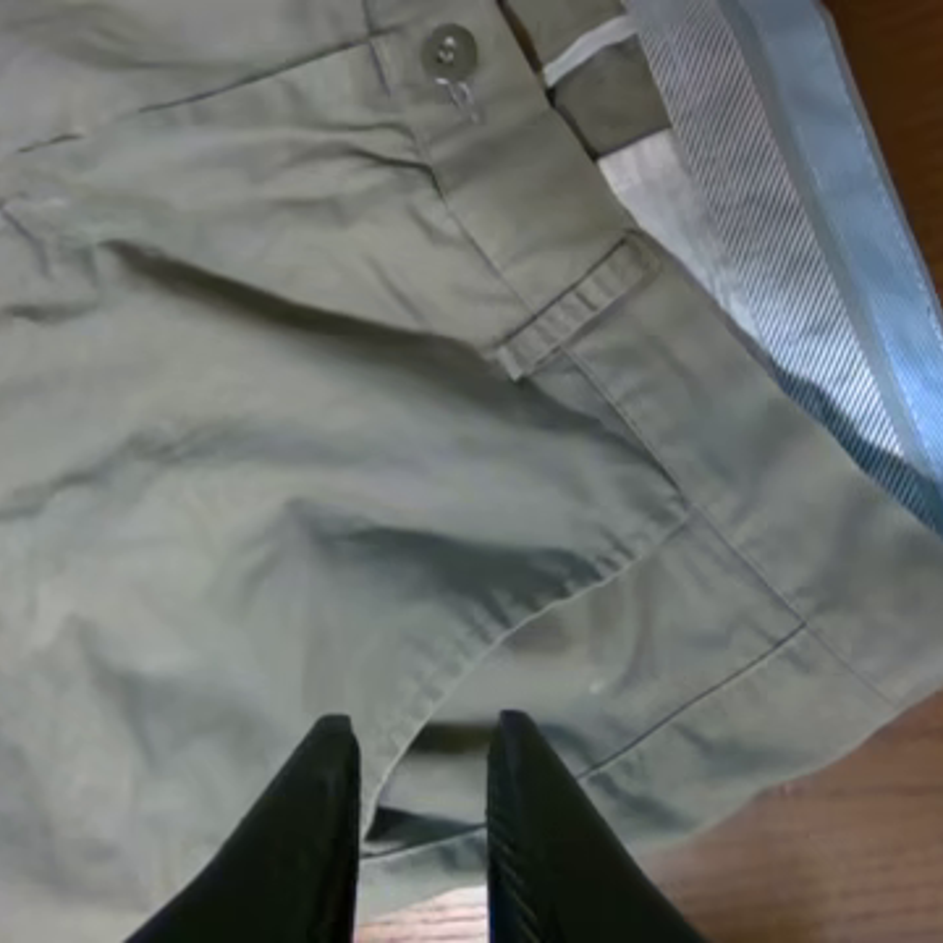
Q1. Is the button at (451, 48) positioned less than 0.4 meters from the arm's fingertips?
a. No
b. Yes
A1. b.

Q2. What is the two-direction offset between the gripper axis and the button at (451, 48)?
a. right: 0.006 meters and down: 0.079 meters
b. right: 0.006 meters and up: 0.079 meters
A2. b.

